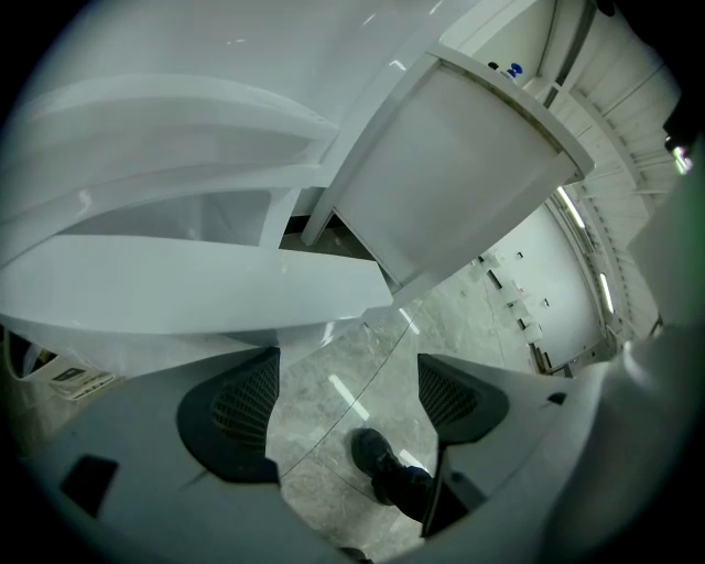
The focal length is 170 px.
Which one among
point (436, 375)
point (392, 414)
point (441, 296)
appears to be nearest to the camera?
point (436, 375)

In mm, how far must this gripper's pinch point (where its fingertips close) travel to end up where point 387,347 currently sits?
557

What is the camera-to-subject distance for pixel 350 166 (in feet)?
1.478

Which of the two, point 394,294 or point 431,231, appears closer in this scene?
point 431,231

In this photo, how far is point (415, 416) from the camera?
48.5cm

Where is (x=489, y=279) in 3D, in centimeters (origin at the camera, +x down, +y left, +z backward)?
(1.8, -363.6, -370.2)

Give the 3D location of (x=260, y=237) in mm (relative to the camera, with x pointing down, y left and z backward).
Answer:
(-58, 130, -213)

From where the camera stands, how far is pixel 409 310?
0.823 metres

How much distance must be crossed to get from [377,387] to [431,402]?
518mm

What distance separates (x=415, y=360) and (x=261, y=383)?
729mm

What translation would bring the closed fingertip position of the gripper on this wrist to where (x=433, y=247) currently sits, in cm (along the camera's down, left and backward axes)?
(-13.7, -20.7, -30.6)

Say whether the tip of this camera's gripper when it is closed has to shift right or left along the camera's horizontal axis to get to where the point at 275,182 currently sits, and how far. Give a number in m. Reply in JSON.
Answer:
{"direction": "left", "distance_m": 0.065}

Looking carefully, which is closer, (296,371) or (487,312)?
(296,371)

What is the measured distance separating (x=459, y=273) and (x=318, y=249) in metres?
1.888

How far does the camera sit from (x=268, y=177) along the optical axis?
0.325 feet

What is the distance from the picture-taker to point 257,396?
0.197 ft

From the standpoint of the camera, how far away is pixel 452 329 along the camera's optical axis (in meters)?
0.976

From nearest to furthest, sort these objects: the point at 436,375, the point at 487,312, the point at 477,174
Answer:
the point at 436,375
the point at 477,174
the point at 487,312

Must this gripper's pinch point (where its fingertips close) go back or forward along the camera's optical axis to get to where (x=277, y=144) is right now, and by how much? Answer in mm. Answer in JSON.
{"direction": "back", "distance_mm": 40}

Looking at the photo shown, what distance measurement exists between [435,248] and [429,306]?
2.142 feet

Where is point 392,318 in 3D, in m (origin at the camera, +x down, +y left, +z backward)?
(0.180, -0.178, -0.720)

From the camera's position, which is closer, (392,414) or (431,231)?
(431,231)

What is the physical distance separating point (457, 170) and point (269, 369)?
0.483 metres

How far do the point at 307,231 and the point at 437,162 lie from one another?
50.4cm

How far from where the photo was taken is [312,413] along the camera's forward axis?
351mm

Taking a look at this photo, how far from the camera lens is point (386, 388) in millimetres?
503

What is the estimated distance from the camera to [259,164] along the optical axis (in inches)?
3.26
